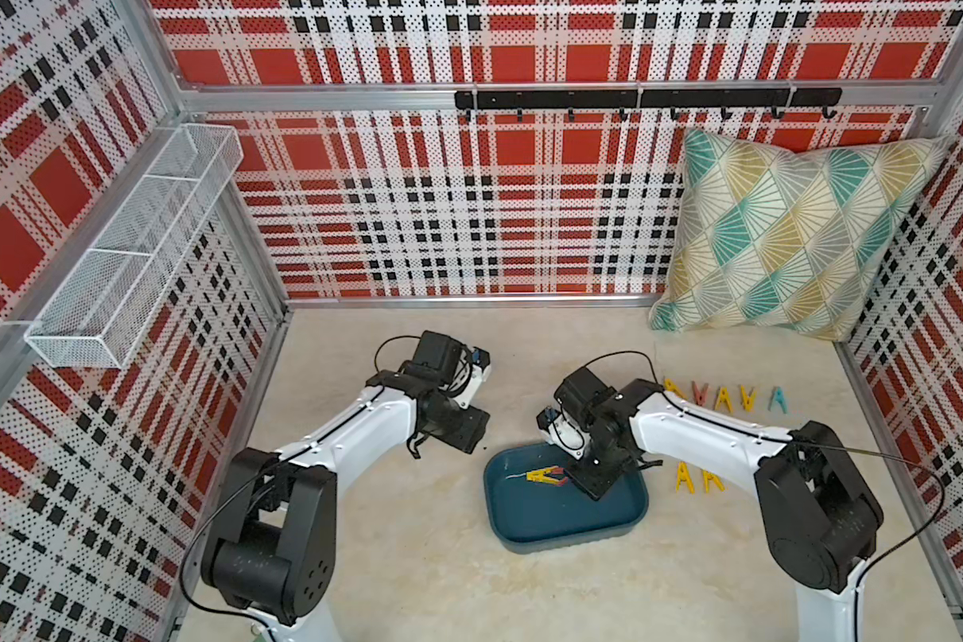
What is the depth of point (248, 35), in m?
0.860
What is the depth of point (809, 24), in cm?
85.9
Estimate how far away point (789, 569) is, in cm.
55.1
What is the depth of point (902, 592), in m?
0.863
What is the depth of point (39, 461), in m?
0.671
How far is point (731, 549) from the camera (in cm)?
90.1
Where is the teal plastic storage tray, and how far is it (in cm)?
(528, 509), 94.7 cm
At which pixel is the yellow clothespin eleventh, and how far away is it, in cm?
(685, 480), 96.7 cm
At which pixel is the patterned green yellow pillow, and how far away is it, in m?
(764, 236), 0.957 m
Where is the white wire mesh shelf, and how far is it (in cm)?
(97, 316), 70.0 cm
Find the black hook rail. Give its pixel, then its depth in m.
(712, 99), 0.923 m
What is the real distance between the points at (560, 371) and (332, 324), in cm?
49.7
